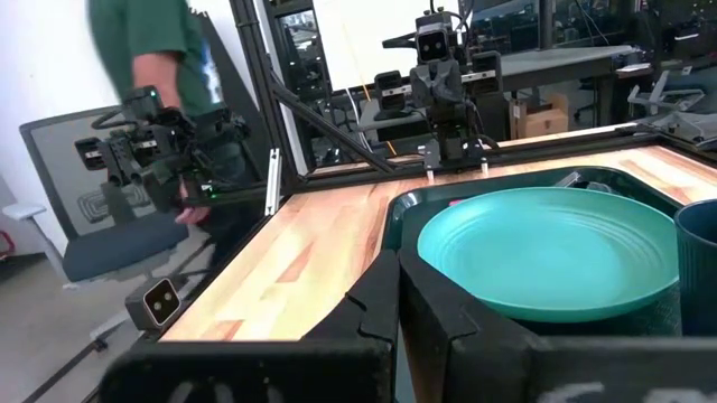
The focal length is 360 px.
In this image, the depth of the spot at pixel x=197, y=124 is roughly 88.6 cm.
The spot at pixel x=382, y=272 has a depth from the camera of 8.7 cm.
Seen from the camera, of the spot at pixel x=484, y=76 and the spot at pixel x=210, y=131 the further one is the spot at pixel x=210, y=131.
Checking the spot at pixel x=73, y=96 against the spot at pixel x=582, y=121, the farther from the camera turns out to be the spot at pixel x=582, y=121.
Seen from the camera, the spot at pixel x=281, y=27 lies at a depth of 331.8 cm.
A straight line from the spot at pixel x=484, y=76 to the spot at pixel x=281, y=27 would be 325.0 cm long.
